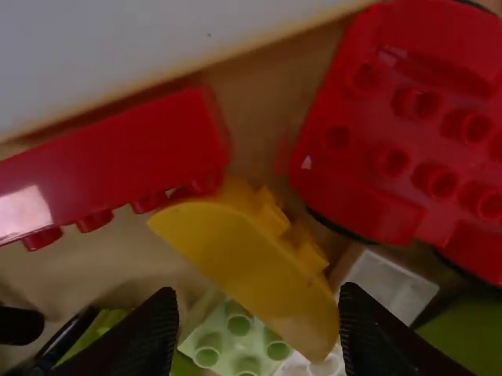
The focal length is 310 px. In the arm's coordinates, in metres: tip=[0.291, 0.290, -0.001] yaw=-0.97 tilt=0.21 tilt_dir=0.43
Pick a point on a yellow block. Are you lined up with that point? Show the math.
Yellow block: at (251, 266)
Spot straight below the gripper: (259, 301)
Error right in the picture: about -0.003 m
Error up in the picture: about 0.019 m
Picture right, in the arm's axes = (cos(yaw), sin(yaw)) = (cos(-0.97), sin(-0.97)) = (0.565, -0.825)
Picture up, in the arm's axes = (-sin(yaw), cos(yaw)) = (0.825, 0.565)
Move = error right * picture right + error up * picture up = -0.003 * (0.565, -0.825) + 0.019 * (0.825, 0.565) = (0.014, 0.013) m
Target = tip + move = (0.291, 0.290) + (0.014, 0.013) = (0.305, 0.303) m
Length of the move = sqrt(0.014^2 + 0.013^2) = 0.019 m
Lined up (within 0.02 m)? 0.019 < 0.02, so yes
